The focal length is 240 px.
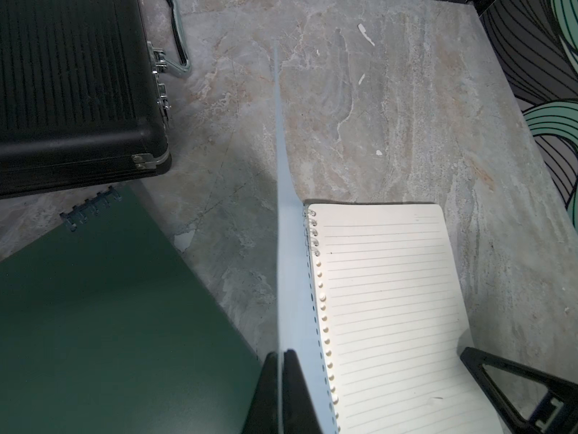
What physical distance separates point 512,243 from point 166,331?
422mm

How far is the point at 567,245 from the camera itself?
361 millimetres

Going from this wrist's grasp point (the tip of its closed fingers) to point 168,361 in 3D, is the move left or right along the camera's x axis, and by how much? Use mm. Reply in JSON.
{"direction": "left", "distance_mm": 92}

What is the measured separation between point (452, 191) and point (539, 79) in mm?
313

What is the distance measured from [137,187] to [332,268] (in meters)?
0.197

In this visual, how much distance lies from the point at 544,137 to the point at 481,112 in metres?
0.154

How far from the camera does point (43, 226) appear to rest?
18.8 cm

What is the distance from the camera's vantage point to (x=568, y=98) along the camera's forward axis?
0.413m

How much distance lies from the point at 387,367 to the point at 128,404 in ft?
0.728

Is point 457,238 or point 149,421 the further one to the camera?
point 457,238

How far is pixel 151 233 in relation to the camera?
0.672 ft

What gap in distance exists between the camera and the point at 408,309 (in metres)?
0.258

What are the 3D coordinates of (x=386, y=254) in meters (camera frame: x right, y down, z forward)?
(0.106, 0.039, 0.268)

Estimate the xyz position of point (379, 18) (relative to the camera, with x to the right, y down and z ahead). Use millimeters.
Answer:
(136, -280, 373)

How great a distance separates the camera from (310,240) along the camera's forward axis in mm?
247

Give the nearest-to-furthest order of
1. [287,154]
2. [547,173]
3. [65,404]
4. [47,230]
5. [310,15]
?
[65,404] < [47,230] < [287,154] < [310,15] < [547,173]

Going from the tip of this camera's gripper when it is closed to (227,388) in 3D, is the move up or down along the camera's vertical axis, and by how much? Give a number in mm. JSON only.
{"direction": "down", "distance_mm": 78}

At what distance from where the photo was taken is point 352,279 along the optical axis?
249mm

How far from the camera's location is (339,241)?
0.256m

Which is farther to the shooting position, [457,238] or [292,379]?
[457,238]

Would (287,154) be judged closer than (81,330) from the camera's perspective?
No

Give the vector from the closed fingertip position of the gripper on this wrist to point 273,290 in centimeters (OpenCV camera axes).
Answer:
(-1.2, 1.2, 13.0)

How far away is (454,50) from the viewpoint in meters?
0.408

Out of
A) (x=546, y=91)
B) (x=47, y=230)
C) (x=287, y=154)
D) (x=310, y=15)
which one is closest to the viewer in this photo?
(x=47, y=230)

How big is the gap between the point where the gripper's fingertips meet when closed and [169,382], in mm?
143

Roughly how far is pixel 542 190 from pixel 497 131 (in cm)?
10.5

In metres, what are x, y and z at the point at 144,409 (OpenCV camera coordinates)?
(-0.107, 0.133, 0.174)
